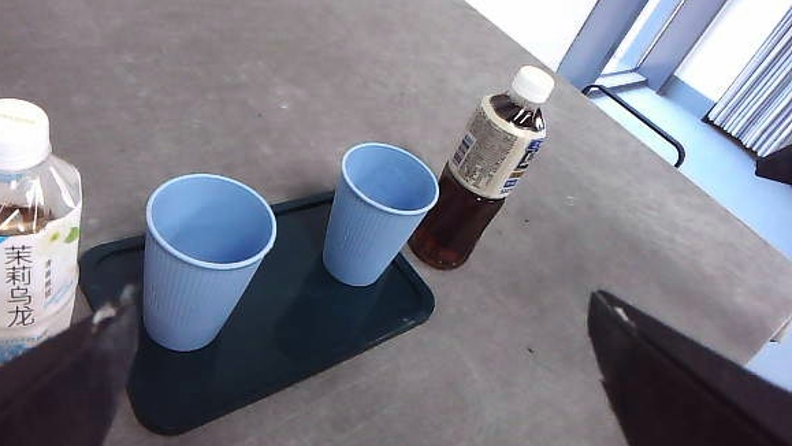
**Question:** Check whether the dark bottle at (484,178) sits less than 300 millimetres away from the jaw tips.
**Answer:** nope

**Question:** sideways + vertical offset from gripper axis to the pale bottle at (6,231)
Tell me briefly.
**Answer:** Move the gripper 160 millimetres left and 54 millimetres down.

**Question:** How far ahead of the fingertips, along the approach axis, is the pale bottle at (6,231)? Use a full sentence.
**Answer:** The remaining forward travel before the fingers are even with the pale bottle at (6,231) is 144 millimetres.

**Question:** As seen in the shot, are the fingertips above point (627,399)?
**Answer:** Yep.

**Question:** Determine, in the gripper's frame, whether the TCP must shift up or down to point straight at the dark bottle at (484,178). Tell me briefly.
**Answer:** Move down.

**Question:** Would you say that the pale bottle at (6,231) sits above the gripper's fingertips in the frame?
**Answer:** Yep.

